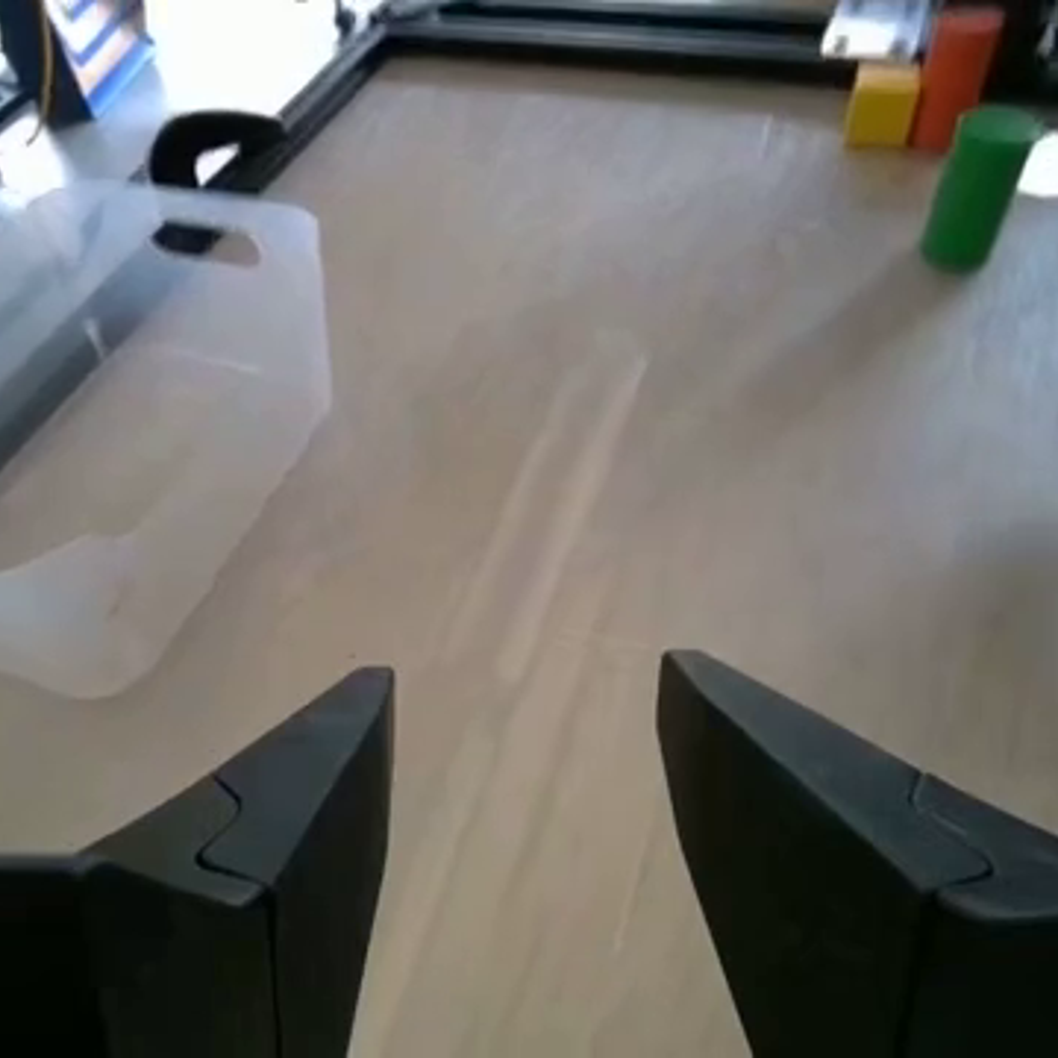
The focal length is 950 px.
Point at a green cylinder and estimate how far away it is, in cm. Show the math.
Position in the image: (994, 142)
Opposite edges: (940, 172), (1010, 202)
Size in pixels = √((1010 − 940)² + (202 − 172)²) = 76 px
Actual size ≈ 3.2 cm
Depth = focal length × actual size ÷ size in pixels = 950 × 3.2 ÷ 76 = 40.0 cm
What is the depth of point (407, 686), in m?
0.323
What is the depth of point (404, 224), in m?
0.509
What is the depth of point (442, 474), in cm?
38.6
